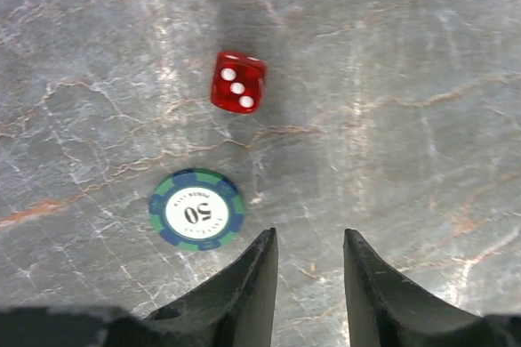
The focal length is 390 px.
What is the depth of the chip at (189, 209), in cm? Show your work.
Physical size ≈ 4.0 cm
Endpoints: (148, 209), (244, 209)
Size in the image = 244 − 148 = 96 px
Distance from the camera = focal length × physical size ÷ size in the image = 390 × 4.0 ÷ 96 = 16.2 cm
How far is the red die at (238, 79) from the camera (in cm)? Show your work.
Physical size ≈ 2.0 cm
Endpoints: (233, 111), (243, 53)
Size in the image = √((243 − 233)² + (111 − 53)²) = 59 px
Distance from the camera = focal length × physical size ÷ size in the image = 390 × 2.0 ÷ 59 = 13.2 cm
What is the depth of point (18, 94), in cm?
13.5
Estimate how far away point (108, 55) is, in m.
0.134
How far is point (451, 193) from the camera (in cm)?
18.6
